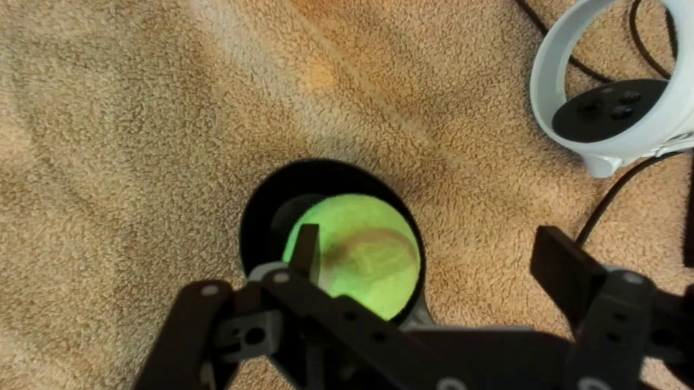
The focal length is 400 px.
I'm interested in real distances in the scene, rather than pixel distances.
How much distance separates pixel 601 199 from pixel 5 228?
0.332 metres

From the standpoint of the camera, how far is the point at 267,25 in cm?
23.0

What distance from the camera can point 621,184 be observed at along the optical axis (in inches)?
9.72

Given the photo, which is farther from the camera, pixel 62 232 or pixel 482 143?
pixel 482 143

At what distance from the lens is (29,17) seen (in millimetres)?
209

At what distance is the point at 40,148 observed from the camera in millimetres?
202

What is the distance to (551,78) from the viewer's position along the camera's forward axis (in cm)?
25.4

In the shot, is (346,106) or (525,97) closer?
(346,106)

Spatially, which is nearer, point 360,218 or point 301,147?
point 360,218

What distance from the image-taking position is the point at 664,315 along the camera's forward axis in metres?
0.111

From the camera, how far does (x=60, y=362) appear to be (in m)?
0.191

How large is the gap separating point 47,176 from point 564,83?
30.4 cm

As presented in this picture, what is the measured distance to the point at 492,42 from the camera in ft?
0.839

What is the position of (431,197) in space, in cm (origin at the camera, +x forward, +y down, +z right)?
(23.5, 0.0, 4.8)

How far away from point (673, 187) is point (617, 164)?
74 millimetres

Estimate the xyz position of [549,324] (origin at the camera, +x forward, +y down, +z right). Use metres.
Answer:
(0.237, 0.076, 0.118)

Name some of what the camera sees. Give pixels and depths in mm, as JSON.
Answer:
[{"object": "ball", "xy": [374, 266], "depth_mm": 167}, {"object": "towel", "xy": [135, 135], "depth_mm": 210}, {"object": "controller", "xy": [608, 110], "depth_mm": 231}]

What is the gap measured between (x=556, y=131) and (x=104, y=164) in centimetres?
25.4
